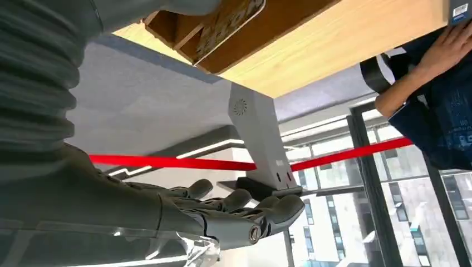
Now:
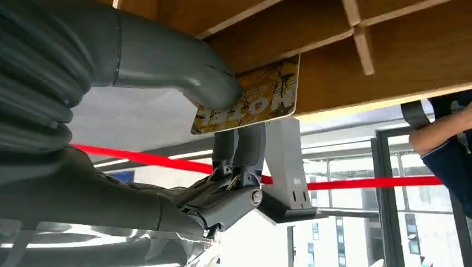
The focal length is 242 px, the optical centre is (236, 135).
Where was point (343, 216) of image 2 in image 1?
[332, 194]
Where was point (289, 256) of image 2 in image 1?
[287, 244]
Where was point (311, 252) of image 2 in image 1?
[309, 237]
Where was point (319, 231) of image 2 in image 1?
[313, 216]
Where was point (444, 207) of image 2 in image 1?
[422, 172]
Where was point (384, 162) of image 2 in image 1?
[362, 137]
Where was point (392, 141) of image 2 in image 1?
[367, 116]
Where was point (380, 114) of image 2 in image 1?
[350, 91]
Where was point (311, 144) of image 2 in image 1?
[291, 130]
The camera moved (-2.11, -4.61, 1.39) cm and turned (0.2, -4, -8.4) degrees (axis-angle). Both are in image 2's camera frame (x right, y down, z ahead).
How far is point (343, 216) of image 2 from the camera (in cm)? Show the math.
Same point in image 1: (332, 194)
Lens distortion: small
Corrected for the turn = (332, 194) rotated by (-0.2, 4, 8.4) degrees = (342, 212)
Disparity in y = 212 − 216 = -4 px, too small to triangulate
Estimated depth ≈ 340.8 cm
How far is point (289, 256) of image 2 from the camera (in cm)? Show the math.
Same point in image 1: (287, 244)
Lens distortion: small
Corrected for the turn = (287, 244) rotated by (-0.2, 4, 8.4) degrees = (288, 254)
Disparity in y = 254 − 256 = -2 px, too small to triangulate
Estimated depth ≈ 362.4 cm
